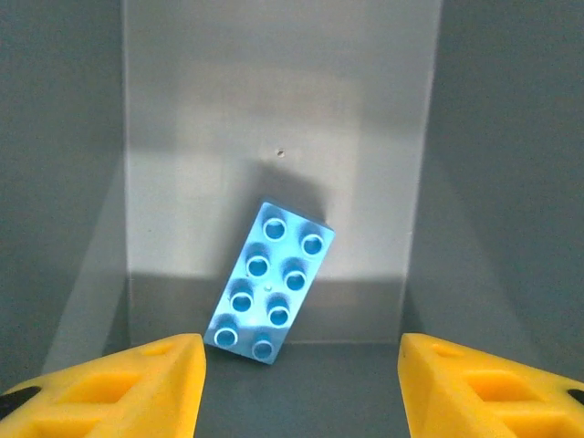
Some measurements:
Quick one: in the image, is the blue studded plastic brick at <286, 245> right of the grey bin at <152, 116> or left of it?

right

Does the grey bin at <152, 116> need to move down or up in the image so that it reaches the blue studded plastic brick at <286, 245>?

down

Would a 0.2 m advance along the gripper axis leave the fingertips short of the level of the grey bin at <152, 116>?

no

